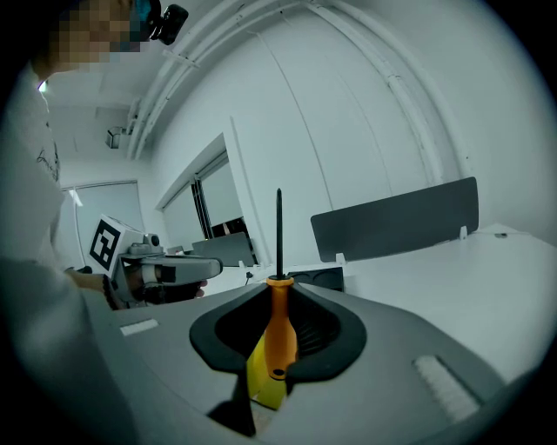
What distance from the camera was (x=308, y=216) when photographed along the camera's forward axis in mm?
695

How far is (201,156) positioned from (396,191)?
1468mm

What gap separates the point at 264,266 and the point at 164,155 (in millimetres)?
2146

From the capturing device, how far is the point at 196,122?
1.011 meters

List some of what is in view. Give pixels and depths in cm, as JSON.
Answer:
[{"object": "screwdriver", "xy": [279, 330], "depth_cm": 10.2}]

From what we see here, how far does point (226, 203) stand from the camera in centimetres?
118.7

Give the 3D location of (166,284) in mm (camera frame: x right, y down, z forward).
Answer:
(-137, 79, 119)

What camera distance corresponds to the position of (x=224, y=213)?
3.997 ft

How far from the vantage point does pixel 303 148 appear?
0.643 metres

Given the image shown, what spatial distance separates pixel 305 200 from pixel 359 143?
1.299ft

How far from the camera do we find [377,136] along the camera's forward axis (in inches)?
18.68

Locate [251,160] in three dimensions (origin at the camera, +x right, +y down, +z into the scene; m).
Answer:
(-0.182, -0.381, 0.793)

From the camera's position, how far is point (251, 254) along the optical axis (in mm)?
813

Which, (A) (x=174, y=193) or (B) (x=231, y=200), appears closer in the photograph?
(B) (x=231, y=200)

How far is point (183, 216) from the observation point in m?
1.568

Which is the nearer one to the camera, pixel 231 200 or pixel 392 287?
pixel 392 287

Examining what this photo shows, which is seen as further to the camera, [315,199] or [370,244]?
[315,199]

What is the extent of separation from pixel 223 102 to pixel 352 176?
3.801ft
